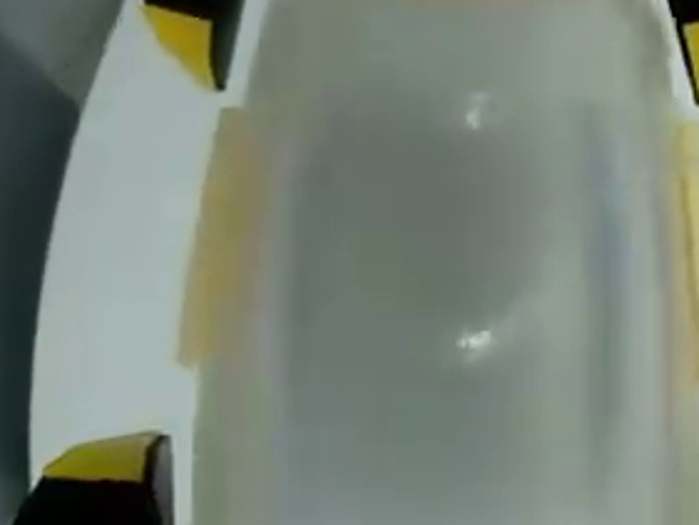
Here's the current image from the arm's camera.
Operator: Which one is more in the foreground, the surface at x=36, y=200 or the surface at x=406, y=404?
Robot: the surface at x=406, y=404
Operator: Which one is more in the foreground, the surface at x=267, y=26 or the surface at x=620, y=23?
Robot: the surface at x=620, y=23
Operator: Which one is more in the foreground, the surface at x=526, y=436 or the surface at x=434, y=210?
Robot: the surface at x=526, y=436
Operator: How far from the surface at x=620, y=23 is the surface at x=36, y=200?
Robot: about 0.299 m
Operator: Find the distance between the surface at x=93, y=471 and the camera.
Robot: about 0.087 m
